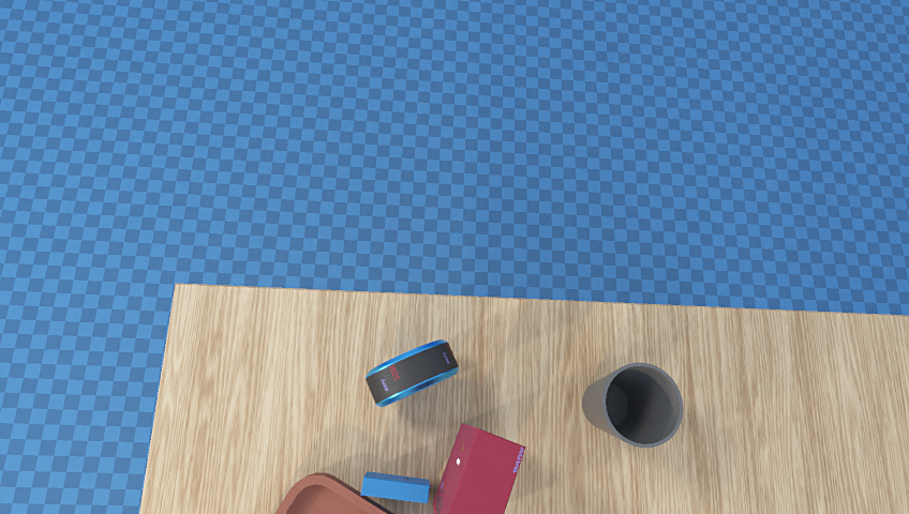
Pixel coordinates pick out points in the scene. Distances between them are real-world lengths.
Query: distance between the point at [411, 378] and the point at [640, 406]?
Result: Around 23.4 cm.
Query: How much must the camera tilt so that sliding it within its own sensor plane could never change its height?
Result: Around 15 deg.
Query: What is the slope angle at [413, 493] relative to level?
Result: Around 0 deg.
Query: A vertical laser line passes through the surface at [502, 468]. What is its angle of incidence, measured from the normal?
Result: Around 0 deg.
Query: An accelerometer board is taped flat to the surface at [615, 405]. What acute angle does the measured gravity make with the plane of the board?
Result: Around 90 deg.
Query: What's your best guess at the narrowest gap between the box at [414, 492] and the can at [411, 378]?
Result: Around 6.1 cm.
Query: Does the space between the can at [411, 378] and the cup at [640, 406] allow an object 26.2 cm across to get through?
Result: No.
